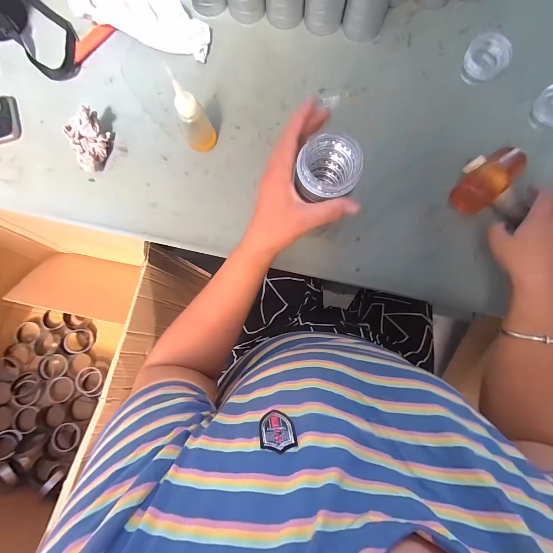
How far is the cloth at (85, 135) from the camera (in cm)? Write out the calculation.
Edge pixels: (69, 119), (105, 164)
Actual span ~ 9.6 cm
Span in pixels = sqrt((105 - 69)**2 + (164 - 119)**2) = 58 px
Focal length ~ 270 px
Depth = focal length * actual span / span in pixels = 270 * 9.6 / 58 = 44.7 cm
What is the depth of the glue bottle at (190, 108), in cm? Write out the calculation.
Edge pixels: (164, 64), (211, 149)
Actual span ~ 14.3 cm
Span in pixels = sqrt((211 - 164)**2 + (149 - 64)**2) = 97 px
Depth = focal length * actual span / span in pixels = 270 * 14.3 / 97 = 39.8 cm
